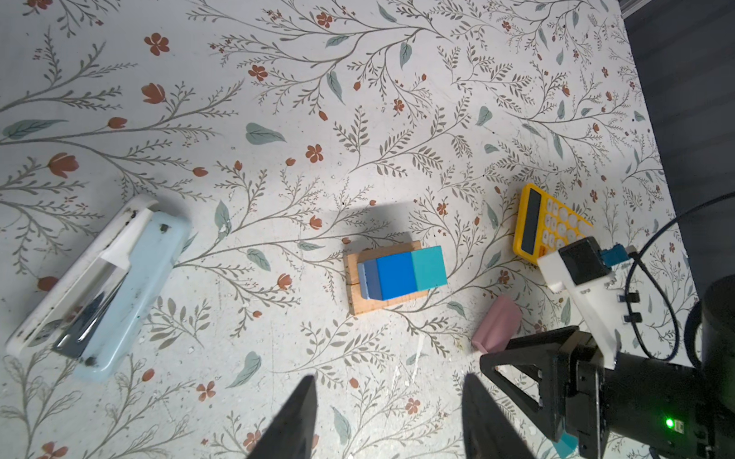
I want to know how far the yellow calculator located at (548, 224) is from the camera. (Unit: inches)
14.0
I want to know how far point (208, 270) is from the camera. (Unit: inches)
9.6
I want to know how far point (50, 29) is from the camera. (Unit: inches)
9.0
I want to know how far the stapler located at (99, 285) is from the camera. (Unit: inches)
7.9
I want to know how far point (279, 50) is from the camera. (Unit: inches)
11.2
